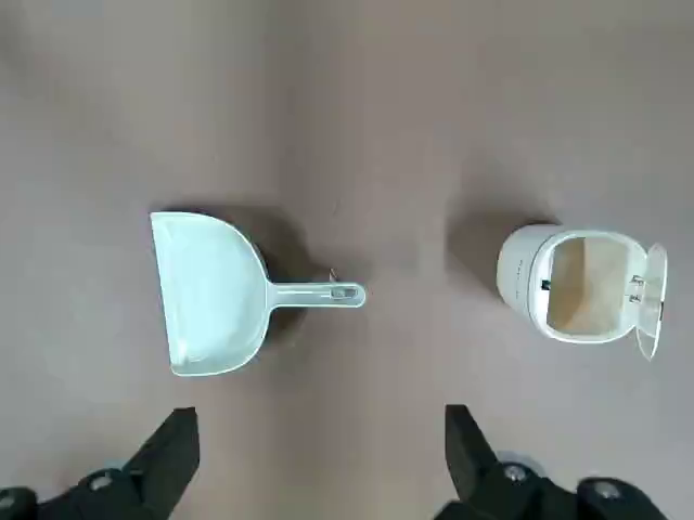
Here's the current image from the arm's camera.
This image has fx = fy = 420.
Question: Where in the image do you see the dustpan, and how far from the camera (in cm)?
Answer: [210, 293], 59.6 centimeters

